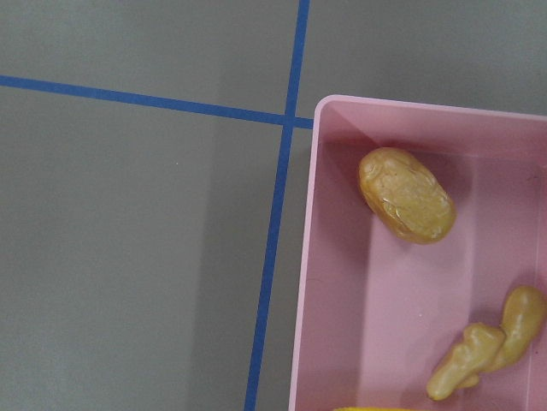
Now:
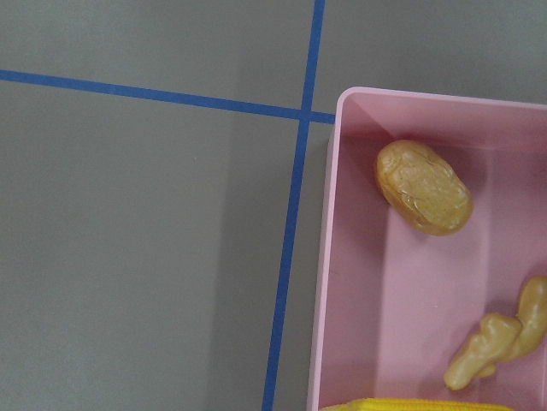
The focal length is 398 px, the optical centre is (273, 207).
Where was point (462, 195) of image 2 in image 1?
[444, 204]
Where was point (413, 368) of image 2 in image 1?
[395, 377]
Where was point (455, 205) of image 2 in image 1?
[437, 214]
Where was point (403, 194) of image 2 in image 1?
[385, 202]
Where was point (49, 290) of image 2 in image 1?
[30, 296]
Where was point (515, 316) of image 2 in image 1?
[499, 326]
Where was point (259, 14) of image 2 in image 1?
[243, 18]
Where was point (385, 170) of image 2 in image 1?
[366, 178]
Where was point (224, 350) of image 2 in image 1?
[205, 358]
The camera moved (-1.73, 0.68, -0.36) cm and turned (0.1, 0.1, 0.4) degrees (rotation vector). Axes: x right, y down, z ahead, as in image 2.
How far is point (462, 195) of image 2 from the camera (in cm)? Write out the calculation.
In image 1: (444, 204)
Lens distortion: small
With the camera's turn undone = (444, 204) rotated by (-0.1, -0.1, -0.4) degrees = (443, 204)
Shift in x = 443 - 462 = -19 px
Pixels from centre = 443 - 273 = 170 px
Depth = (focal length × move right - pixels from centre × move ahead) / shift = (398 × (-1.73) - 170 × (-0.36)) / (-19) = (-688.54 - (-61.2)) / (-19) = -627.34 / (-19) = 33.0 cm
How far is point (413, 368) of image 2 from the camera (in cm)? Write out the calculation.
In image 1: (395, 377)
Lens distortion: small
With the camera's turn undone = (395, 377) rotated by (-0.1, -0.1, -0.4) degrees = (396, 377)
Shift in x = 396 - 413 = -17 px
Pixels from centre = 396 - 273 = 123 px
Depth = (focal length × move right - pixels from centre × move ahead) / shift = (398 × (-1.73) - 123 × (-0.36)) / (-17) = (-688.54 - (-44.28)) / (-17) = -644.26 / (-17) = 37.9 cm
